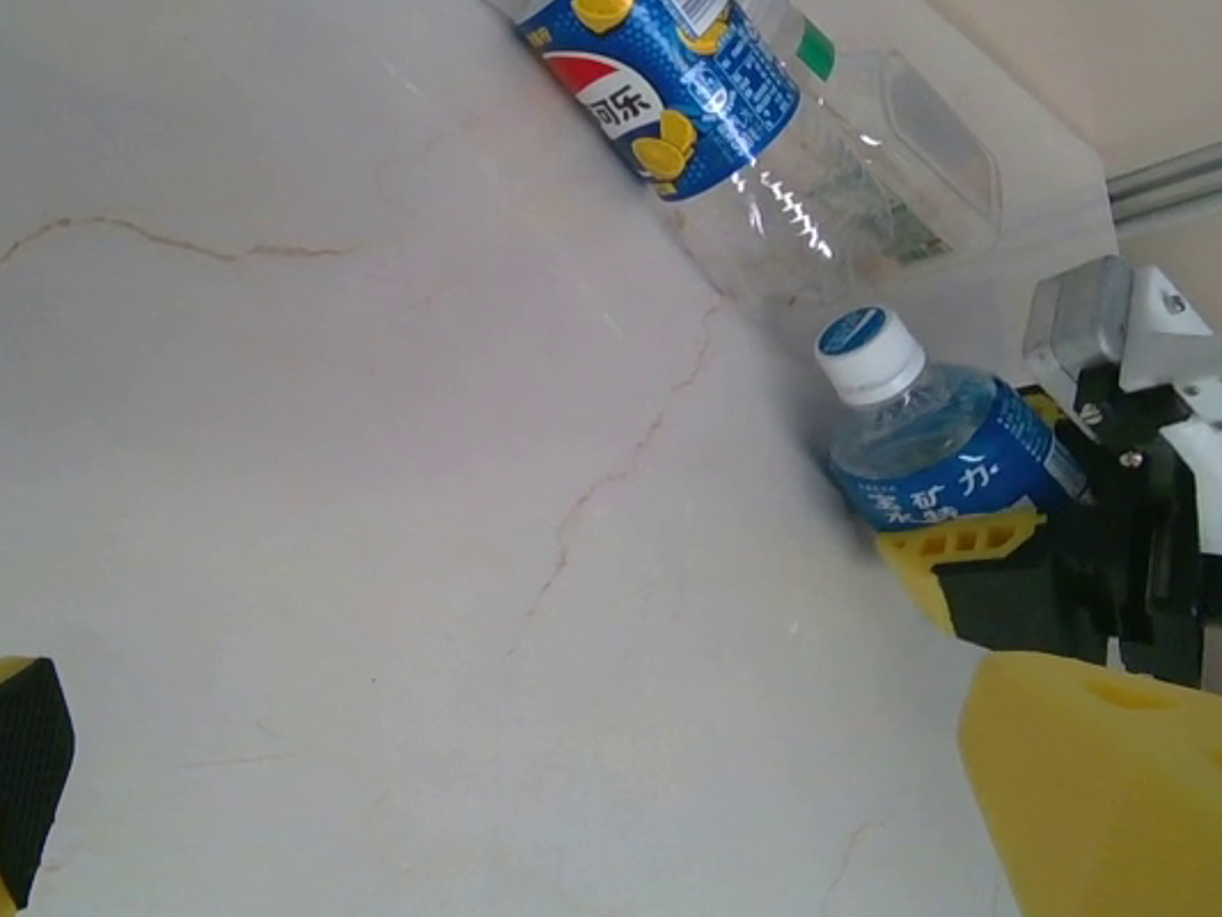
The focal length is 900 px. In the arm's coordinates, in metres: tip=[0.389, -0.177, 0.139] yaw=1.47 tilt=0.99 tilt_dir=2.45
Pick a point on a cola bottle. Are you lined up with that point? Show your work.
Cola bottle: pixel (656, 49)
Spot straight below the gripper: (121, 689)
Gap right in the image ≈ 0.117 m
Gap up in the image ≈ 0.179 m
Image right, in the arm's axes = (cos(yaw), sin(yaw)) = (cos(1.47), sin(1.47)) = (0.101, 0.995)
Image up, in the arm's axes = (-sin(yaw), cos(yaw)) = (-0.995, 0.101)
Move = gap right × image right + gap up × image up = 0.117 × (0.101, 0.995) + 0.179 × (-0.995, 0.101) = (-0.166, 0.134) m
Target = tip + move = (0.389, -0.177) + (-0.166, 0.134) = (0.223, -0.043) m
Length of the move = √((-0.166)² + 0.134²) = 0.213 m
Lined up (within 0.02 m)? 0.213 ≥ 0.02, so no
